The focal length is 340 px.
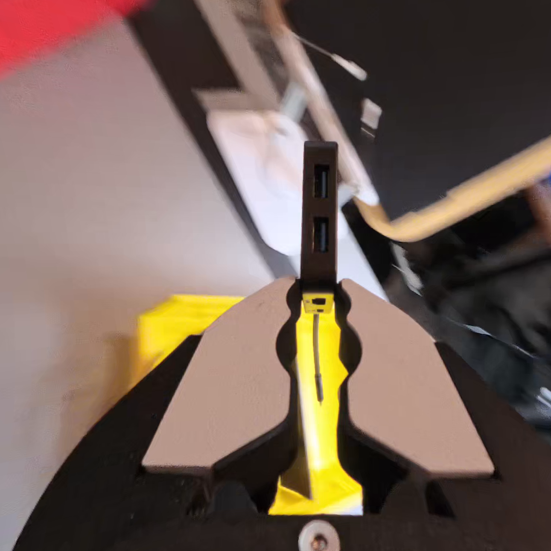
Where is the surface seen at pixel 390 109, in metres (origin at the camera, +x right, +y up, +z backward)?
(0.129, 0.178, -0.373)

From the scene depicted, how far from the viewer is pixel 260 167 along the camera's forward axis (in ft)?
1.775

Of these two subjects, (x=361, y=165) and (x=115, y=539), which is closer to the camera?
(x=115, y=539)

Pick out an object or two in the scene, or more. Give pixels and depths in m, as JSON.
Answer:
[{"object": "small black switch box", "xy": [319, 210], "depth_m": 0.125}]

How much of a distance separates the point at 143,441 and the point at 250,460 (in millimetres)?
21

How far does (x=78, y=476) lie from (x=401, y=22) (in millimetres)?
445

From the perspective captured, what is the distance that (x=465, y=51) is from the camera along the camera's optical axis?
33.2 centimetres

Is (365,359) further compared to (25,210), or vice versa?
(25,210)

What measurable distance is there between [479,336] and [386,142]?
2101 mm

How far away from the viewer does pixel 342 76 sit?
0.391m

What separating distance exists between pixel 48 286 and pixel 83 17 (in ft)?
1.019

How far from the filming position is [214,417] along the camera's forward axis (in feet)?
0.237

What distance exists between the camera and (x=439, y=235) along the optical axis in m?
2.102

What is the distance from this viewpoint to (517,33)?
1.019ft

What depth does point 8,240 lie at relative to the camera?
357mm

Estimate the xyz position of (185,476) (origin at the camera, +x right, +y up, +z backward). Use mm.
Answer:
(-15, -36, -62)

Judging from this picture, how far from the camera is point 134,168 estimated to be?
1.458 ft
